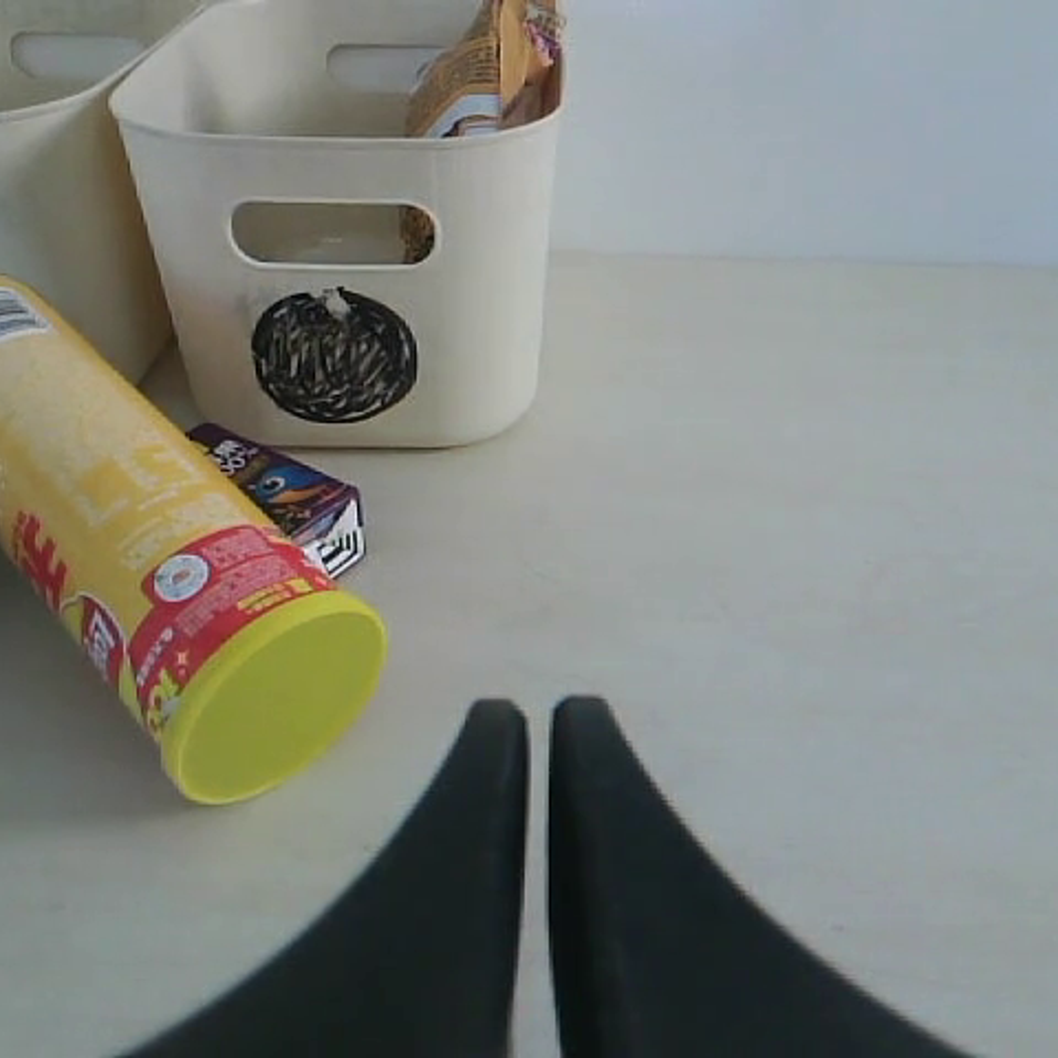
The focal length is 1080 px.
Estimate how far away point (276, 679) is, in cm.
30.9
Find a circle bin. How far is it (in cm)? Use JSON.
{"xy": [278, 175], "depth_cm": 39.7}
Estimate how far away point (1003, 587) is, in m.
0.42
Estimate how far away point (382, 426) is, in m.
0.47
